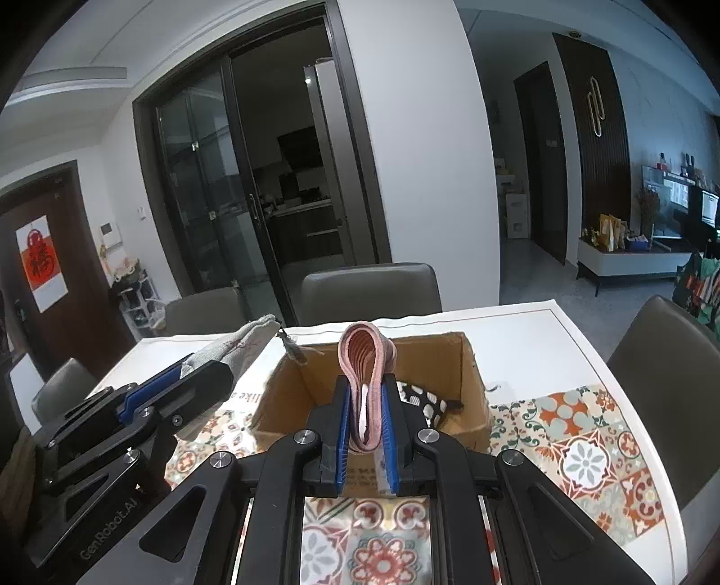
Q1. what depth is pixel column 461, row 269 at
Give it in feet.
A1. About 4.6 ft

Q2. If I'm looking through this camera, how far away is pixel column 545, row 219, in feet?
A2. About 8.3 ft

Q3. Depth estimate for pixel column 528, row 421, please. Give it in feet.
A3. About 1.1 ft

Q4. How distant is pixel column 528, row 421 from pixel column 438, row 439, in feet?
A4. About 1.2 ft

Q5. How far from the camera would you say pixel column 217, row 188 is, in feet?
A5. About 4.7 ft

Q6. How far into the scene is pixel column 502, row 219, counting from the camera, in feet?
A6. About 9.9 ft

